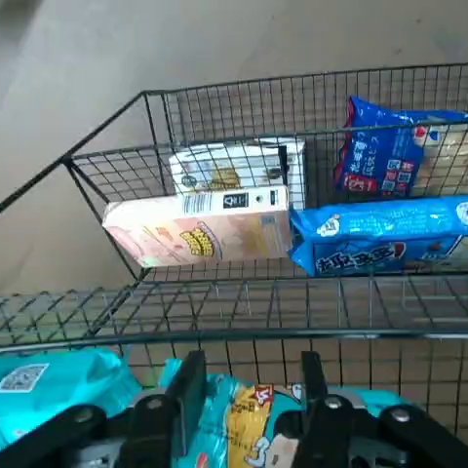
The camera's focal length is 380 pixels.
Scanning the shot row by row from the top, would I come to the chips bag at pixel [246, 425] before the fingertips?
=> No.
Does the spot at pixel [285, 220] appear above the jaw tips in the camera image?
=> Yes.
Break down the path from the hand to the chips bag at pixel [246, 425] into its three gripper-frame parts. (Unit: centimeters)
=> 0.3 cm to the left / 2.1 cm down / 0.7 cm back.
